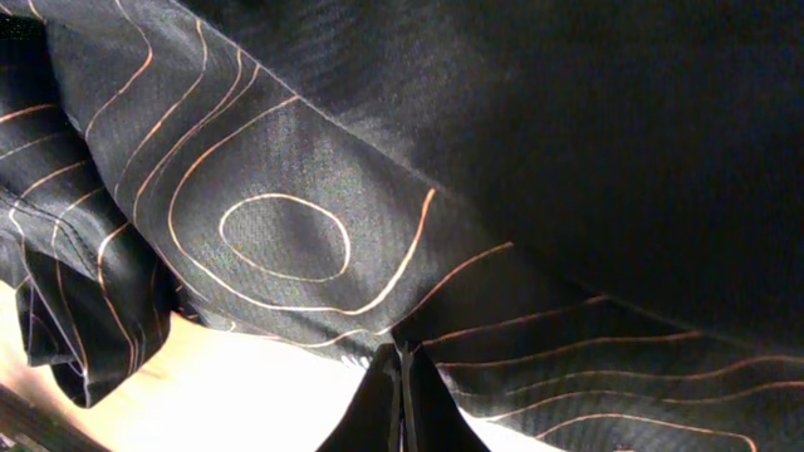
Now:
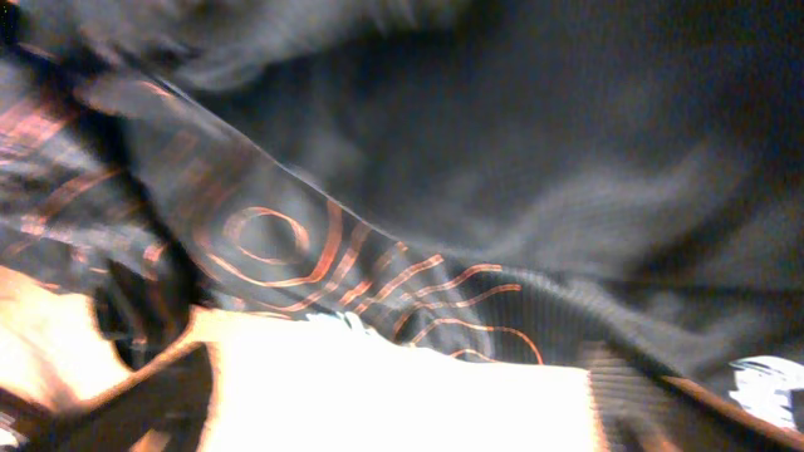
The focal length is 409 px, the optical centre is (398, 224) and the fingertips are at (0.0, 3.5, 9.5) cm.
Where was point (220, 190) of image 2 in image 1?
[197, 148]
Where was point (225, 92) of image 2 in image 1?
out of view
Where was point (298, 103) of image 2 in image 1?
out of view
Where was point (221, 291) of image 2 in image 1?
[204, 308]
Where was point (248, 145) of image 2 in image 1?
[246, 67]
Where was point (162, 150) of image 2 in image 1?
[98, 77]
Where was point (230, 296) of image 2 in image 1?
[217, 316]
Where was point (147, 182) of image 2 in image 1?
[84, 133]
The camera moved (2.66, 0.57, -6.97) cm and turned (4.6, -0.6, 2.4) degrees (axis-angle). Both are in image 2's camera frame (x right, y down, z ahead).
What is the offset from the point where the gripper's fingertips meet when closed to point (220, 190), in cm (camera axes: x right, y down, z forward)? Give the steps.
Match in image 1: (197, 148)
Lens distortion: small
Without the rotation = (197, 148) rotated by (-4.6, 0.6, -2.4) degrees = (202, 190)
Shift in x = 202 - 220 = -18 px
Pixels from centre = 202 - 398 = -196 px
Depth = (focal length * move right - pixels from centre * move ahead) / shift = (409 * 2.66 - (-196) * (-6.97)) / (-18) = (1087.94 - 1366.12) / (-18) = -278.18 / (-18) = 15.5 cm
Right of the camera = (x - centre x) * depth / focal length = (220 - 398) * 15.5 / 409 = -6.7 cm
Down from the camera = (y - centre y) * depth / focal length = (190 - 224) * 15.5 / 409 = -1.3 cm
Offset = (right, down, depth) - fingertips = (-6.7, -1.3, 15.5) - (0.0, 3.5, 9.5) = (-6.7, -4.8, 6.0) cm
Would closing now pinch that exact spot? no
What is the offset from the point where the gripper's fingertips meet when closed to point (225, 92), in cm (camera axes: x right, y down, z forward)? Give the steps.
Match in image 1: out of view, so can't triangulate
Depth by eye ~ 13.9 cm
Right of the camera = (x - centre x) * depth / focal length = (225 - 398) * 13.9 / 409 = -5.9 cm
Down from the camera = (y - centre y) * depth / focal length = (92 - 224) * 13.9 / 409 = -4.5 cm
Offset = (right, down, depth) - fingertips = (-5.9, -4.5, 13.9) - (0.0, 3.5, 9.5) = (-5.9, -8.0, 4.4) cm
Would closing now pinch that exact spot? no
